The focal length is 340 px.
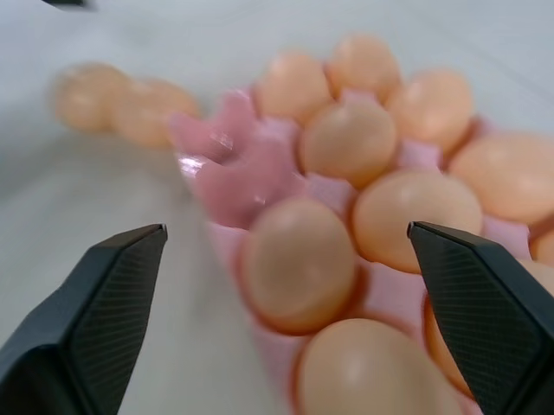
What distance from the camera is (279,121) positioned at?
185 millimetres

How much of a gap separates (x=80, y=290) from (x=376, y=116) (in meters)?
0.14

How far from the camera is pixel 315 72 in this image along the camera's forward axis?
0.610 feet

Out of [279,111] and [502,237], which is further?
[279,111]

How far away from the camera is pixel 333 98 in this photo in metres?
0.20

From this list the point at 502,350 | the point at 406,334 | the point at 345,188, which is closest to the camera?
the point at 502,350

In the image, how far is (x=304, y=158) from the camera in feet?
0.54

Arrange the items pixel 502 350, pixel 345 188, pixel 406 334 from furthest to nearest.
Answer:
pixel 345 188
pixel 406 334
pixel 502 350

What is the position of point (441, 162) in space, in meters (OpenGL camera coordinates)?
(0.082, 0.021, -0.165)

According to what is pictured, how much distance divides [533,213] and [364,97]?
0.324 feet

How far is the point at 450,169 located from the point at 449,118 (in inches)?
1.11

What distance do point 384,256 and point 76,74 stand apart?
21.4 centimetres

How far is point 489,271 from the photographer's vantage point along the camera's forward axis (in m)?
0.07

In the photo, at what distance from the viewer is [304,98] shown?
0.18 metres

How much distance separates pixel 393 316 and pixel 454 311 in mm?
33

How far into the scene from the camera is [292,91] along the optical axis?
0.598ft

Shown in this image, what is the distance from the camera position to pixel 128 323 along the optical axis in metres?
0.07

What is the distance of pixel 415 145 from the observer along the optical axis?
0.17 metres

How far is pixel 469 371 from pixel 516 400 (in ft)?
0.04

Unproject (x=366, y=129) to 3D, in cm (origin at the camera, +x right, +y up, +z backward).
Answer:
(4.1, 3.4, -15.0)

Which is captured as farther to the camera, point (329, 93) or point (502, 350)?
point (329, 93)

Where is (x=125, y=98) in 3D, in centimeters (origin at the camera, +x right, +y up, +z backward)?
(-8.8, 6.6, -20.4)

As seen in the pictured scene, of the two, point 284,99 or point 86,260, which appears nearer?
point 86,260
